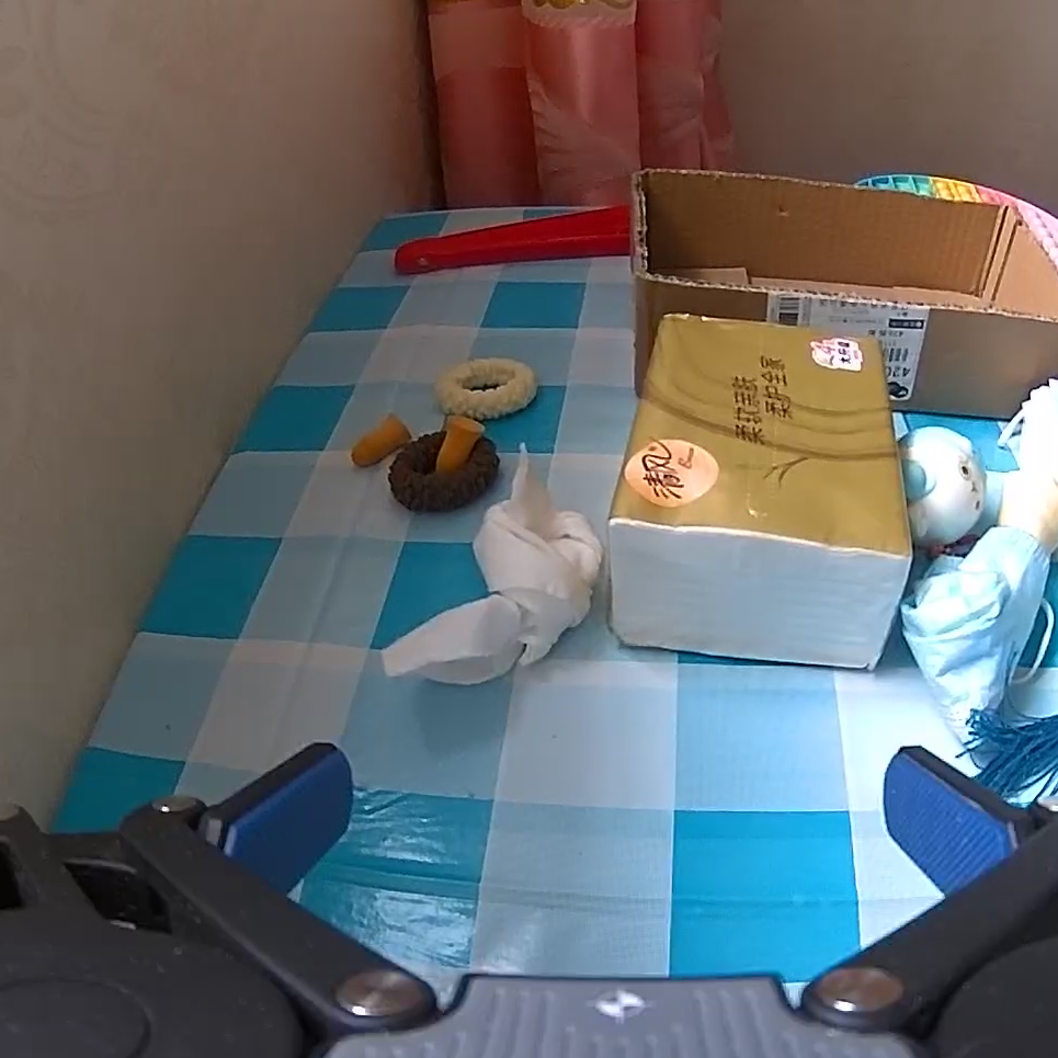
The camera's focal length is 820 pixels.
Operator: Which side edge, right or left, could the cardboard box at (947, 349) reach only after the longer sideways trip?
Robot: Left.
Operator: Relative to the cardboard box at (947, 349), is steering to the right a move toward or away from it?
Robot: Toward.
Operator: In the picture, is moving to the tissue pack from the centre a move away from or towards the right edge?
Robot: Towards.
Operator: If the arm reached for the image centre instead of the tissue pack, which way would it be off from the tissue pack, left or right?
Robot: Left.
